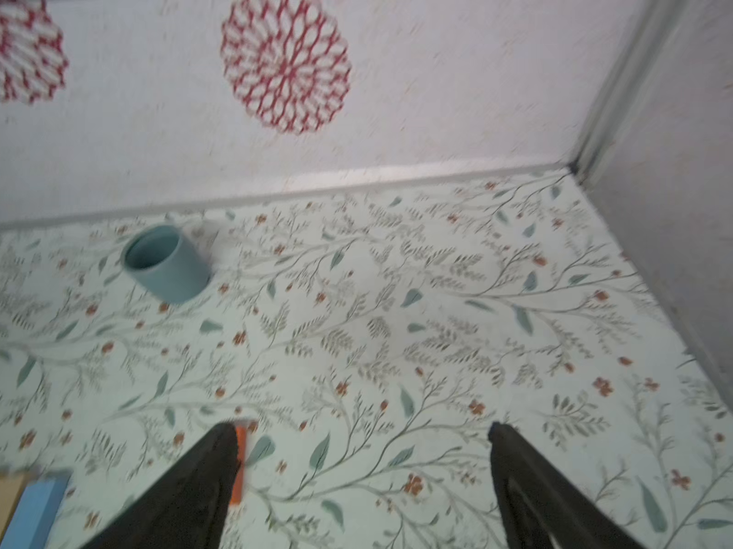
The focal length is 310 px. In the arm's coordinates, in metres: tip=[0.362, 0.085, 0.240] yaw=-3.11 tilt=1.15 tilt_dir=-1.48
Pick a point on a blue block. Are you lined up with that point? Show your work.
Blue block: at (41, 498)
Spot straight below the gripper: (396, 501)
Error right in the image: about -0.330 m
Error up in the image: about 0.006 m
Image right, in the arm's axes = (cos(yaw), sin(yaw)) = (cos(-3.11), sin(-3.11)) = (-1.000, -0.032)
Image up, in the arm's axes = (-sin(yaw), cos(yaw)) = (0.032, -1.000)
Move = error right * image right + error up * image up = -0.330 * (-1.000, -0.032) + 0.006 * (0.032, -1.000) = (0.330, 0.005) m
Target = tip + move = (0.362, 0.085) + (0.330, 0.005) = (0.692, 0.090) m
Distance to move = sqrt(0.330^2 + 0.005^2) = 0.330 m
Lined up (within 0.02 m)? 0.330 >= 0.02, so no
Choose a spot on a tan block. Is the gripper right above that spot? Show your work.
Tan block: at (8, 488)
Spot straight below the gripper: (396, 501)
Error right in the image: about -0.370 m
Error up in the image: about 0.015 m
Image right, in the arm's axes = (cos(yaw), sin(yaw)) = (cos(-3.11), sin(-3.11)) = (-1.000, -0.032)
Image up, in the arm's axes = (-sin(yaw), cos(yaw)) = (0.032, -1.000)
Move = error right * image right + error up * image up = -0.370 * (-1.000, -0.032) + 0.015 * (0.032, -1.000) = (0.370, -0.003) m
Target = tip + move = (0.362, 0.085) + (0.370, -0.003) = (0.732, 0.082) m
Distance to move = sqrt(0.370^2 + (-0.003)^2) = 0.370 m
Lined up (within 0.02 m)? 0.370 >= 0.02, so no
